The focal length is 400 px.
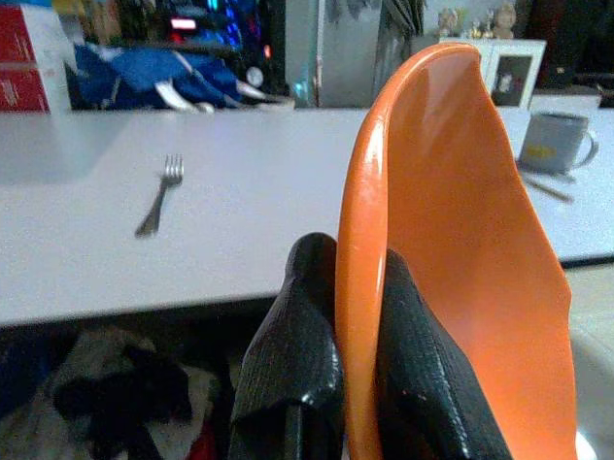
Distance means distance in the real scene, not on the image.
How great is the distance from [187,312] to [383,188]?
0.239m

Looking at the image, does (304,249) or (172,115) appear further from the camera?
(172,115)

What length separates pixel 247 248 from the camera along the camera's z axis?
35.4 cm

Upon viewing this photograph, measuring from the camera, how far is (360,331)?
6.2cm

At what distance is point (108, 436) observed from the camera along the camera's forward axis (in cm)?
66.1

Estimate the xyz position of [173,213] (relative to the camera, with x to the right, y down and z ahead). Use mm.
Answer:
(-138, -18, 407)

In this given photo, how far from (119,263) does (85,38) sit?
3.562ft

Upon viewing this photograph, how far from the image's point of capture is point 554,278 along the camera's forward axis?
0.195 meters

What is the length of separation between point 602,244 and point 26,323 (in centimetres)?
50.9

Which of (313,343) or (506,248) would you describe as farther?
(506,248)

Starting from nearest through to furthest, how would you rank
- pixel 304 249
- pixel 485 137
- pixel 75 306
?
pixel 304 249 < pixel 485 137 < pixel 75 306

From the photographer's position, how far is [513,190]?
0.585 ft

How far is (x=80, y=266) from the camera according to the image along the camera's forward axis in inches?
12.44

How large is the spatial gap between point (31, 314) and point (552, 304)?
0.315 m

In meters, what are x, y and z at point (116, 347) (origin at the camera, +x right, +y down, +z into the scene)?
(-0.401, 0.248, 0.827)

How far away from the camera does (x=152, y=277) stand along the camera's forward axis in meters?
0.307

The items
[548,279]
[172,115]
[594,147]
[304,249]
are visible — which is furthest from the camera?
[172,115]

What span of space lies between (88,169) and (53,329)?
0.312 m

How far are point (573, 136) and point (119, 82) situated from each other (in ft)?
3.002

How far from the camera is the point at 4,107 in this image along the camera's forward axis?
0.806 m

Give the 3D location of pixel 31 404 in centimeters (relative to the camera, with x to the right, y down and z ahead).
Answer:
(-49.4, 31.3, 70.7)

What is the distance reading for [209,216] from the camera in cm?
40.2

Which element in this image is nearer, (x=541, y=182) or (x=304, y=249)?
(x=304, y=249)
